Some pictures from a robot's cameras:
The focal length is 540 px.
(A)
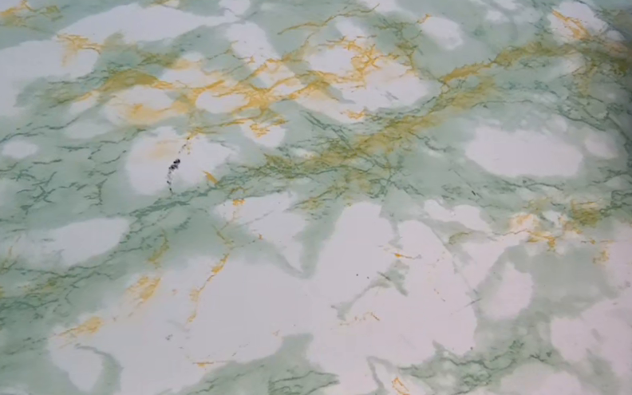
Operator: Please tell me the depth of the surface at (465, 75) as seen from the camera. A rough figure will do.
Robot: approximately 0.38 m
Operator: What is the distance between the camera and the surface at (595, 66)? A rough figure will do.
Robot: approximately 0.40 m
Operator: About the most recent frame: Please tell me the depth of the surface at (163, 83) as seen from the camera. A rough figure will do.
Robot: approximately 0.35 m
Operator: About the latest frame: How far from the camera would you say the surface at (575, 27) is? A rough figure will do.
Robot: approximately 0.42 m
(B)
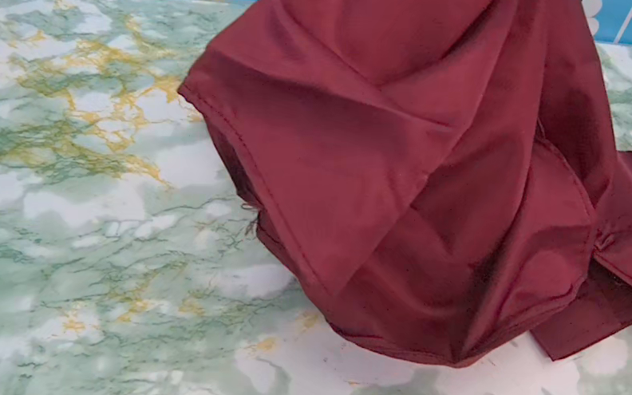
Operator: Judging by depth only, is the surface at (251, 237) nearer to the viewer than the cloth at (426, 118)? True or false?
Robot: false
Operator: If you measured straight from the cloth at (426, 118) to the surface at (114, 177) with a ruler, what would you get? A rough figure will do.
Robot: approximately 0.29 m
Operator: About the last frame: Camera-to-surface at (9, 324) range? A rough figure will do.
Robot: approximately 0.35 m
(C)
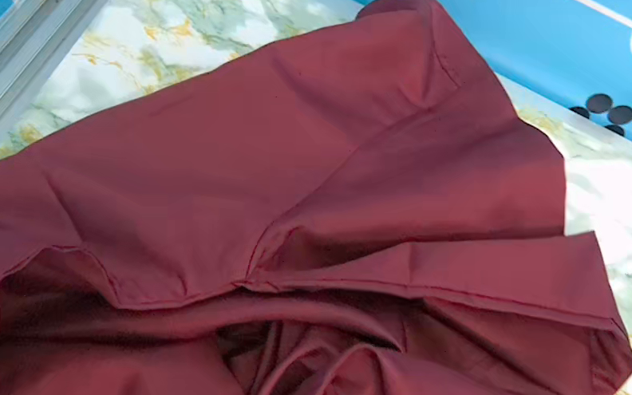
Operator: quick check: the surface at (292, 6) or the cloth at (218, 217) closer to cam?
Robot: the cloth at (218, 217)
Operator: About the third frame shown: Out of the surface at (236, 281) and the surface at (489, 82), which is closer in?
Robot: the surface at (236, 281)
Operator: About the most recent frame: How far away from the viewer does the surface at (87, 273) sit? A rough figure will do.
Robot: approximately 0.22 m
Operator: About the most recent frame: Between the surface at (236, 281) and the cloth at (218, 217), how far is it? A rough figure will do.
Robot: approximately 0.03 m
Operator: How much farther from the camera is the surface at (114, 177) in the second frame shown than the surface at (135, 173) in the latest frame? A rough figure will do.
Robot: 0.15 m
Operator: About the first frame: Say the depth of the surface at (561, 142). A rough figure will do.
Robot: approximately 0.37 m
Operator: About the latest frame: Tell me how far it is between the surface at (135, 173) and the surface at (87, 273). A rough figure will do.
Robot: approximately 0.07 m
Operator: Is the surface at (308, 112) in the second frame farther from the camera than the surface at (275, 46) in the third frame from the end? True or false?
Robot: false
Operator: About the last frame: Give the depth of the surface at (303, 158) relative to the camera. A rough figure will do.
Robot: approximately 0.29 m
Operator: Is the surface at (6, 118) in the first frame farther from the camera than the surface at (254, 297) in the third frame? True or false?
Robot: true
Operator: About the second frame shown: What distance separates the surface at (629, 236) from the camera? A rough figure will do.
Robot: approximately 0.35 m
